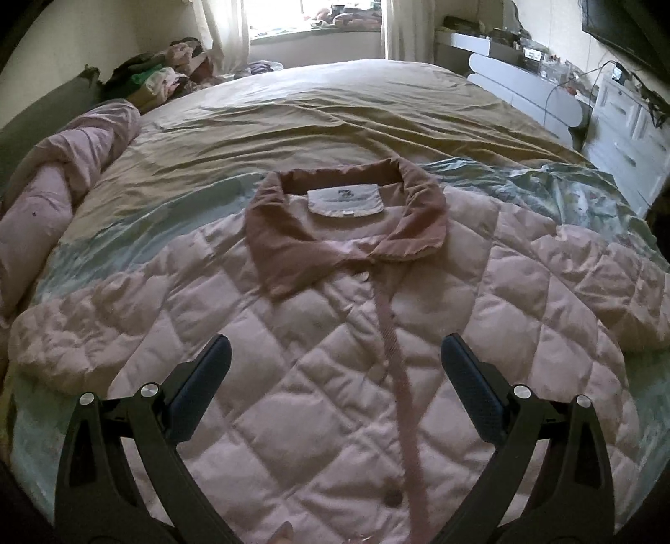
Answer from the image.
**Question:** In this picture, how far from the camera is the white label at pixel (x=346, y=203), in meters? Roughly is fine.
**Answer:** Around 0.31 meters.

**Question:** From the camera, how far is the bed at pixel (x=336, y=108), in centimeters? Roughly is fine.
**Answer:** Roughly 55 centimeters.

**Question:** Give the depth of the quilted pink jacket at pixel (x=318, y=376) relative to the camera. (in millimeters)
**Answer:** Depth: 183 millimeters.

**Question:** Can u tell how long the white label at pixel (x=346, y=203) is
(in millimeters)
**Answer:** That's around 91 millimeters.

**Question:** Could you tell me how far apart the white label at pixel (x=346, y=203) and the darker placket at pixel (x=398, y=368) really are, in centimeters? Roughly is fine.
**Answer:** It's about 20 centimeters.

